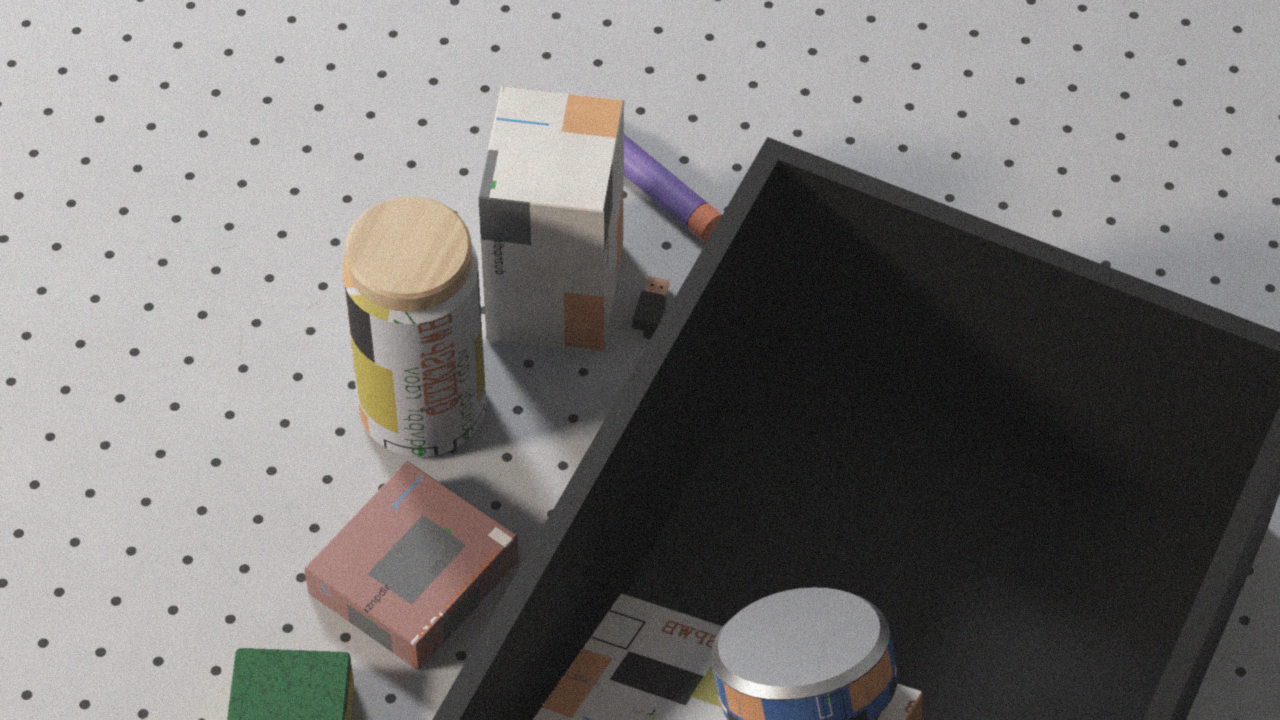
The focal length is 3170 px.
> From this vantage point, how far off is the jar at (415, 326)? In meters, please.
1.60
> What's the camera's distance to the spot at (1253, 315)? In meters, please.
1.76
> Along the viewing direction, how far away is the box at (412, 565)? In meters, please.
1.64
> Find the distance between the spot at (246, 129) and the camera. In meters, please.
1.83
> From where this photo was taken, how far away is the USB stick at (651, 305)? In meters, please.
1.75
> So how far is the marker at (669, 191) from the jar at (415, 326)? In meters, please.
0.24
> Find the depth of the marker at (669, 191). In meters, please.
1.78
